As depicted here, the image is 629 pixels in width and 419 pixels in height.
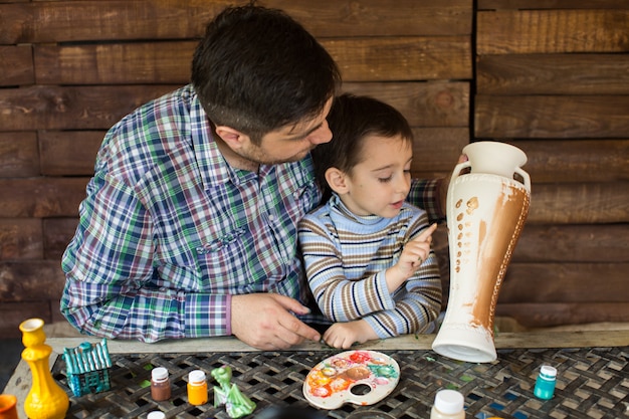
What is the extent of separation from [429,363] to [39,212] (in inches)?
69.7

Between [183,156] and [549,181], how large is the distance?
150 cm

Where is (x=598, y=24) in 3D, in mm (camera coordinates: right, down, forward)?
(982, -640, 2215)

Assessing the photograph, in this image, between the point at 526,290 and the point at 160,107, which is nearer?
the point at 160,107

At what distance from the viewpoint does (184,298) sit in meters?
1.46

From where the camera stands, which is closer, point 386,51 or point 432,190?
point 432,190

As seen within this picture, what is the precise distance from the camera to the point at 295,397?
1.12m

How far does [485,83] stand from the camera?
2.26 meters

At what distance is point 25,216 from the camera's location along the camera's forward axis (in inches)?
95.9

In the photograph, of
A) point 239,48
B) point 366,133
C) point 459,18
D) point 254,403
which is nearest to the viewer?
point 254,403

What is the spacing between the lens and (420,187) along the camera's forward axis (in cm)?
183

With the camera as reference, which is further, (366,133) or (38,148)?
(38,148)

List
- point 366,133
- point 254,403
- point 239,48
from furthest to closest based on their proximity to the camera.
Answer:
point 366,133, point 239,48, point 254,403

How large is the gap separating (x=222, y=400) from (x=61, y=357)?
39 centimetres

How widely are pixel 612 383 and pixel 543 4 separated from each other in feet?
4.90

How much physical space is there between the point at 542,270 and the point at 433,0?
3.69 ft

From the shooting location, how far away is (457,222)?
1.27 meters

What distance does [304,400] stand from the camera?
3.62ft

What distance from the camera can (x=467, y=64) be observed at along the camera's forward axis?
2234 millimetres

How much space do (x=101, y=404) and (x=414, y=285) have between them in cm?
80

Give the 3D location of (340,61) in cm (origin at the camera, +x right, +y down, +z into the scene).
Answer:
(9, -51, 222)

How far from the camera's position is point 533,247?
2.49 metres

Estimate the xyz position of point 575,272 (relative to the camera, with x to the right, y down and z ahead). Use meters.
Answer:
(1.03, 0.25, 2.53)
